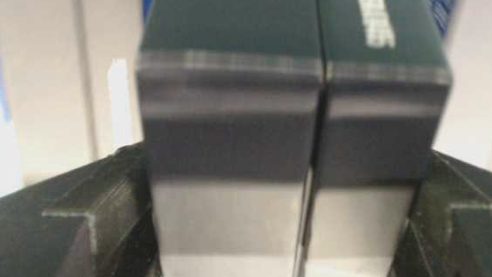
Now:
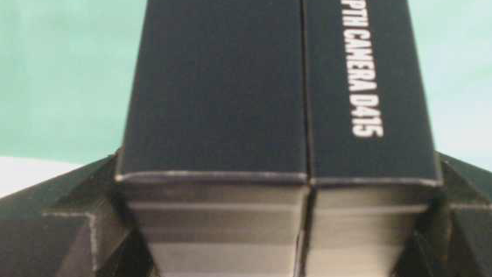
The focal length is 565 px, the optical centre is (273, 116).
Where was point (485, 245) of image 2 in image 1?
on the gripper
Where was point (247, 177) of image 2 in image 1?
moved
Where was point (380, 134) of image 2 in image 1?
moved
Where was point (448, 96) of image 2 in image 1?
out of view
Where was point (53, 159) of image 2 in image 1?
out of view
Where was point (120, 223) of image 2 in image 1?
on the gripper
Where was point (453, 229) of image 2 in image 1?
on the gripper
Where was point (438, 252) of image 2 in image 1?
on the gripper
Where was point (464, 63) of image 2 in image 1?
out of view
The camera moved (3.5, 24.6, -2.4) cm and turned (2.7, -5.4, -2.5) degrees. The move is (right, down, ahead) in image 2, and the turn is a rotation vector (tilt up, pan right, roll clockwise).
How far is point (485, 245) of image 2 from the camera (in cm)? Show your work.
Match in image 1: it moves with the camera, so can't triangulate
Depth by eye ≈ 8.1 cm
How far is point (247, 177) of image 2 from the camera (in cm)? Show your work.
Match in image 1: it moved, so can't triangulate
Depth by eye ≈ 8.2 cm
